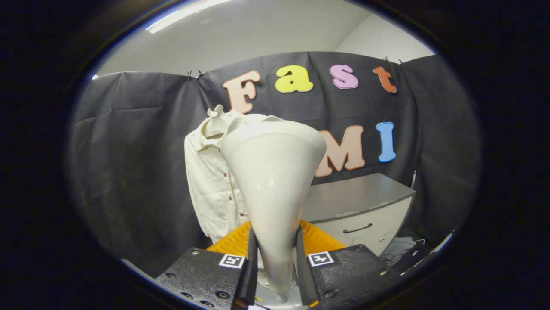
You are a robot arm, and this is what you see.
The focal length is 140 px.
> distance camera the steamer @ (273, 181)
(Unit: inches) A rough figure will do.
The depth is 4 in.
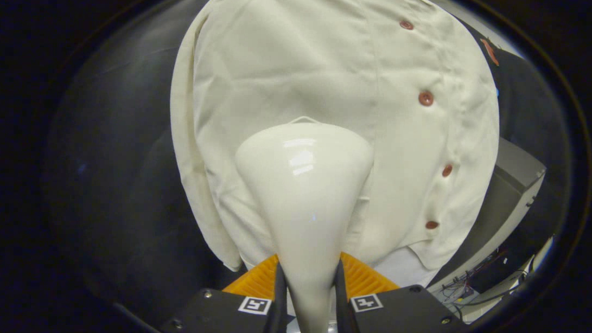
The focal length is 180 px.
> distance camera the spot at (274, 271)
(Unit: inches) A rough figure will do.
The depth is 4 in.
